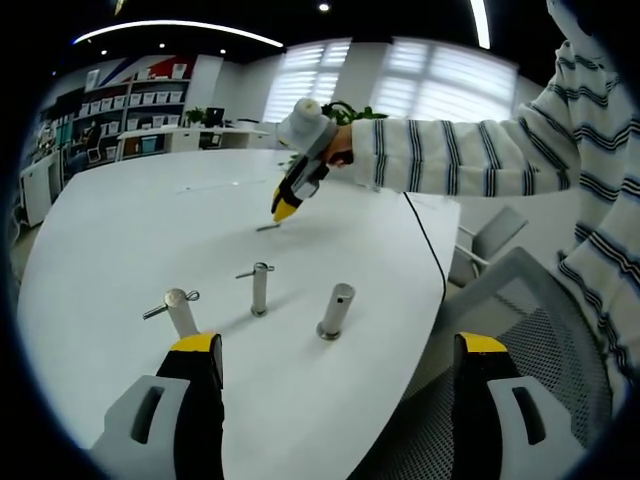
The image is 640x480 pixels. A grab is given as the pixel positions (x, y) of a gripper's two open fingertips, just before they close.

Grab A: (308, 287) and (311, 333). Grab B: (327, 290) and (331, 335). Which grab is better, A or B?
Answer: B

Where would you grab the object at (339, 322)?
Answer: [[326, 289], [345, 338]]

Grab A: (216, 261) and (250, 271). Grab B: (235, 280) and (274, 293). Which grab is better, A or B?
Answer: B

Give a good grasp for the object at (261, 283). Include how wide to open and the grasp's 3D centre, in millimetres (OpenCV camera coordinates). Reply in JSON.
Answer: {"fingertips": [[236, 298], [276, 285]], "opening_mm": 47, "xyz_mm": [-76, 46, 196]}

